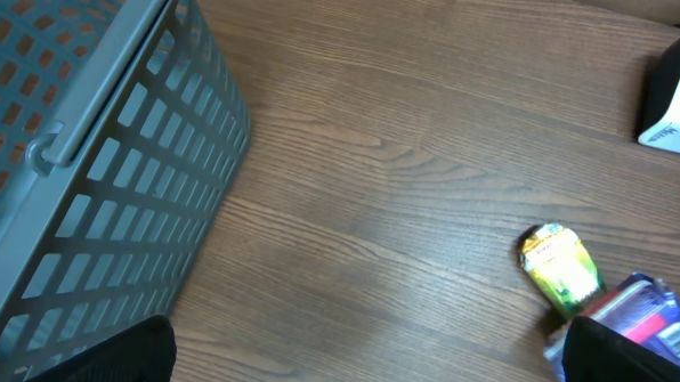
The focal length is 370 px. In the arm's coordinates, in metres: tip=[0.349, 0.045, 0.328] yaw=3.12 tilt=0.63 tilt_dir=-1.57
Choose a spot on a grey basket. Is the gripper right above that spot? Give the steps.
Grey basket: at (111, 98)
Where the gripper would land: (364, 287)
Offset right in the image ≈ -0.131 m
Offset up in the image ≈ 0.103 m
Image right, in the arm's axes = (cos(yaw), sin(yaw)) = (cos(3.12), sin(3.12)) = (-1.000, 0.022)
Image up, in the arm's axes = (-sin(yaw), cos(yaw)) = (-0.022, -1.000)
Move = offset right · image right + offset up · image up = -0.131 · (-1.000, 0.022) + 0.103 · (-0.022, -1.000) = (0.129, -0.106) m
Goal = tip + move = (0.349, 0.045) + (0.129, -0.106) = (0.478, -0.061) m
Distance to move = √(0.129² + (-0.106)²) = 0.167 m
Lined up (within 0.02 m)? 0.167 ≥ 0.02, so no
